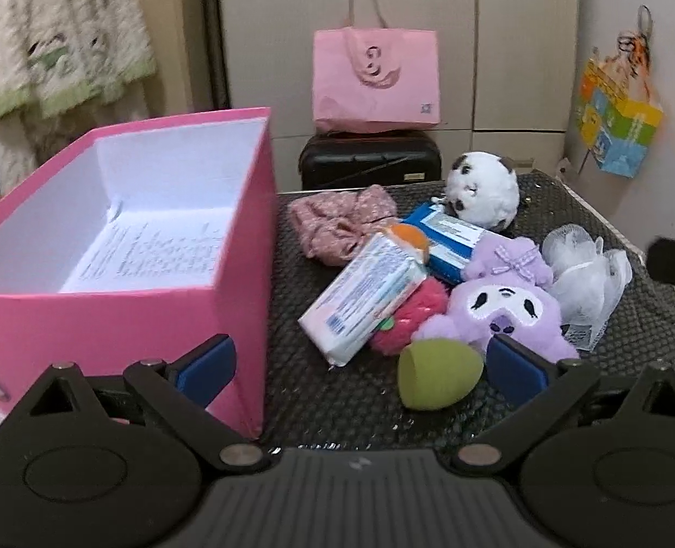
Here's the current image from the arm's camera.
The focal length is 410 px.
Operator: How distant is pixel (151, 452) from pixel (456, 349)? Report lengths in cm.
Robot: about 18.5cm
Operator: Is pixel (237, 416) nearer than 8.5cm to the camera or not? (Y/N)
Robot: N
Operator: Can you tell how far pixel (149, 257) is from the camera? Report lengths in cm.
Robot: about 35.4cm
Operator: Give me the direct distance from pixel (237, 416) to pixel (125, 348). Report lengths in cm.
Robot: about 6.4cm
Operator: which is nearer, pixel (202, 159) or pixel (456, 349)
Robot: pixel (456, 349)
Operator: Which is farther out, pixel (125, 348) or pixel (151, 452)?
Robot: pixel (125, 348)
